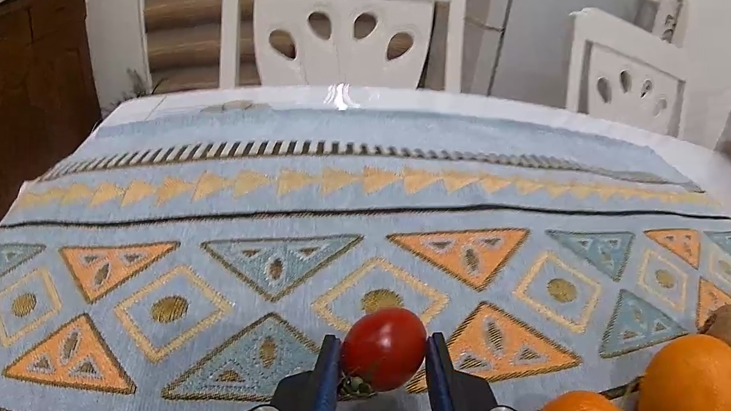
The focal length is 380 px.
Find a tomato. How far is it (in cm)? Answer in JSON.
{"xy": [382, 351], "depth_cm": 10.4}
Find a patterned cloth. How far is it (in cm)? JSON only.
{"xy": [178, 265], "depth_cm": 17.4}
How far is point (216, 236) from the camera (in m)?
0.192
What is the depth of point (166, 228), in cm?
19.2
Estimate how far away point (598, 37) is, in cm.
49.7
